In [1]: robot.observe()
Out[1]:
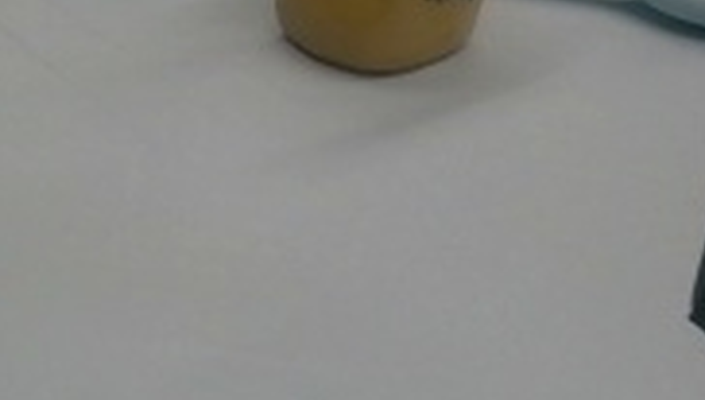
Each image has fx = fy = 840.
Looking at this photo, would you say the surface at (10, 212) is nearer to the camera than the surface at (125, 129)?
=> yep
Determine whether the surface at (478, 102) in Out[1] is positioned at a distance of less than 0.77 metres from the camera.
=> yep
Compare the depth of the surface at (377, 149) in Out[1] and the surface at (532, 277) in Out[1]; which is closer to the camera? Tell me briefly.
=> The nearer one is the surface at (532, 277) in Out[1].
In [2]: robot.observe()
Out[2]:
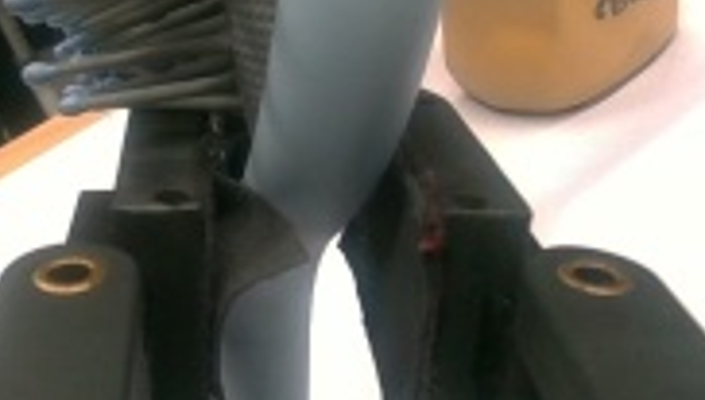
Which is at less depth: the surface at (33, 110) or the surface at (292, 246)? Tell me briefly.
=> The surface at (292, 246) is the nearer one.
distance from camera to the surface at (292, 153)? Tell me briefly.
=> The surface at (292, 153) sits about 0.094 metres away.
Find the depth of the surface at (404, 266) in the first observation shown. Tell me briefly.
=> About 0.227 metres.
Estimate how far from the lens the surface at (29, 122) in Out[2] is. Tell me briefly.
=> Around 1.625 metres.
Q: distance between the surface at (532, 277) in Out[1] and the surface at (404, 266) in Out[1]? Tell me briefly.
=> They're about 0.034 metres apart.
